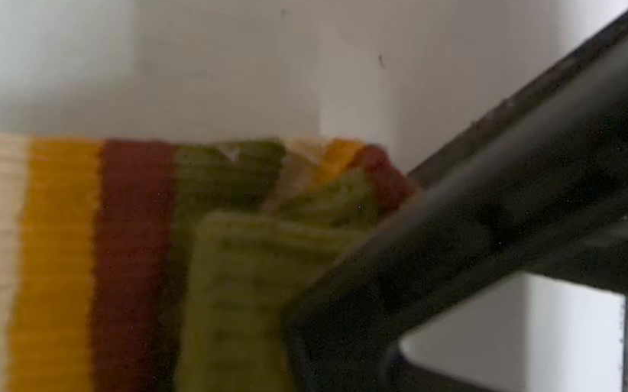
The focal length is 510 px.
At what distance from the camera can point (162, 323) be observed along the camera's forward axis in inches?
3.41

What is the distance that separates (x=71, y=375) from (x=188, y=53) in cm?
4.9

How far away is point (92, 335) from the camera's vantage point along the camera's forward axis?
83mm

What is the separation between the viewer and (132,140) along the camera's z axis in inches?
3.48

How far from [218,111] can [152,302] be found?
3.1 cm

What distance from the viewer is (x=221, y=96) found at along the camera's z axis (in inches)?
3.68

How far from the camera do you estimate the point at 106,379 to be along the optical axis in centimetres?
8.4

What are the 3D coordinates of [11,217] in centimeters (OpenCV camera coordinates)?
(-4.1, 0.2, 7.8)

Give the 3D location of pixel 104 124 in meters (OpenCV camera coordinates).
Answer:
(-0.033, -0.011, 0.086)

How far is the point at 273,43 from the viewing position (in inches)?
3.81

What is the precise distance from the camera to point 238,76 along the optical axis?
0.095 meters

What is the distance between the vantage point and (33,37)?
0.081 m

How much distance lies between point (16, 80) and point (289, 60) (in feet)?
0.143

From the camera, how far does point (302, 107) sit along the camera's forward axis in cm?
10.0

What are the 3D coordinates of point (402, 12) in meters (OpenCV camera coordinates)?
(0.020, -0.038, 0.108)
